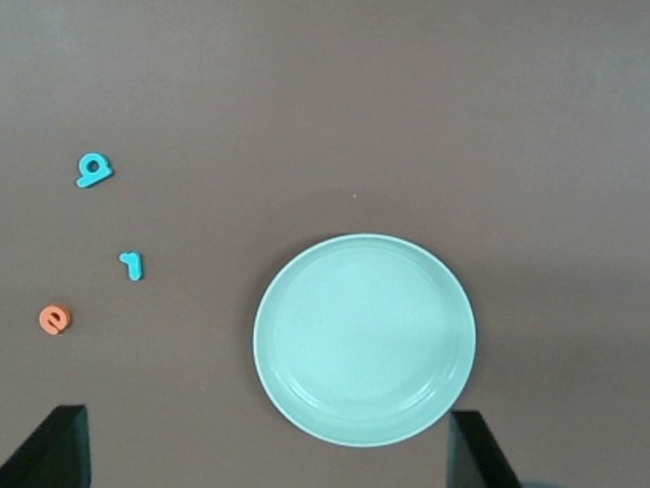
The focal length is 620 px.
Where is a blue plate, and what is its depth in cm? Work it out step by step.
Position in the image: (365, 325)
Edges: (254, 340), (474, 340)
Size in pixels = 474 − 254 = 220 px
Physical size ≈ 19.8 cm
Depth = focal length × physical size ÷ size in pixels = 620 × 19.8 ÷ 220 = 55.8 cm
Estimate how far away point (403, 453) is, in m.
0.584
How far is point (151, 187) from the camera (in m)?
0.553
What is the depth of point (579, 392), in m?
0.576
